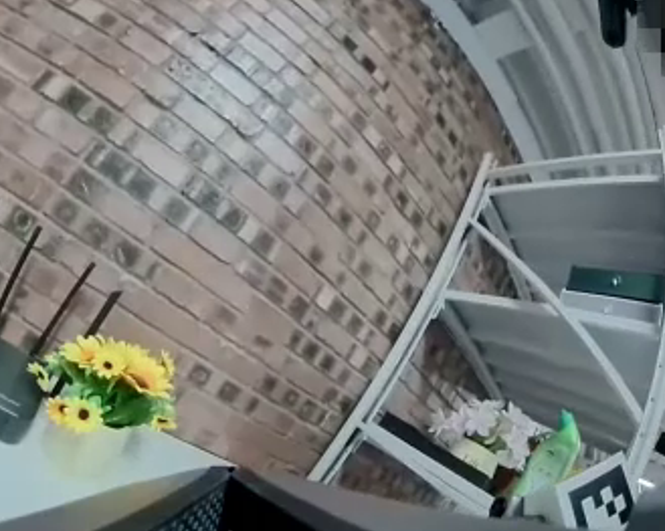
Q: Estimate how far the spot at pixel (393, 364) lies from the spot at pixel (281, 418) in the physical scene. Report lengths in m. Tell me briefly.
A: Looks like 0.320 meters.
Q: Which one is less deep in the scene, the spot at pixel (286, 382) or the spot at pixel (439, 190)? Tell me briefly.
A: It's the spot at pixel (286, 382).
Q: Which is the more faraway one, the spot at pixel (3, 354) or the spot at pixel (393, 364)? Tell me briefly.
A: The spot at pixel (393, 364) sits farther back.
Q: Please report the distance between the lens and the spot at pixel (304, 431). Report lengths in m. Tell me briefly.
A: Close to 0.709 meters.
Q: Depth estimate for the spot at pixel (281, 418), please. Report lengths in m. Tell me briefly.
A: I'd estimate 0.667 meters.
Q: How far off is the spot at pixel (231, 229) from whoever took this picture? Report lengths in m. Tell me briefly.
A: It's 0.590 meters away.
